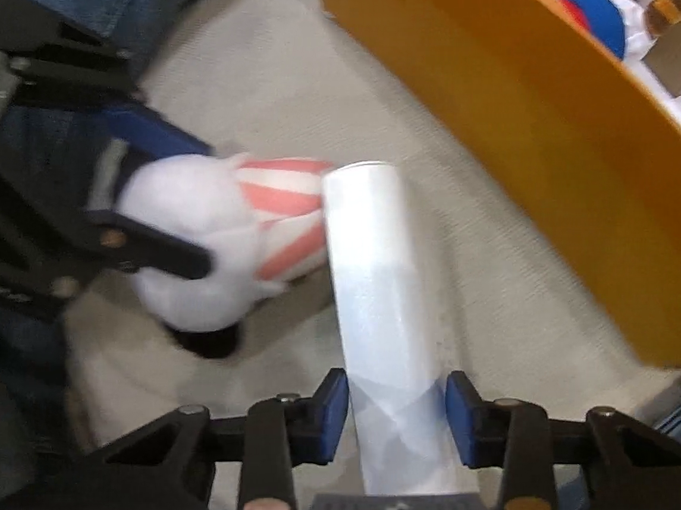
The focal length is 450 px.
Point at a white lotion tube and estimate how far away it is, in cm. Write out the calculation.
Position in the image: (384, 292)
Opposite edges: (341, 340), (443, 322)
Apparent size = √((443 - 341)² + (340 - 322)²) = 104 px
Physical size ≈ 3.3 cm
Depth = focal length × physical size / apparent size = 450 × 3.3 / 104 = 14.3 cm
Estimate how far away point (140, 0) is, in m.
0.21
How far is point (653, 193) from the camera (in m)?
0.12
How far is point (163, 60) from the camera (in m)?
0.24
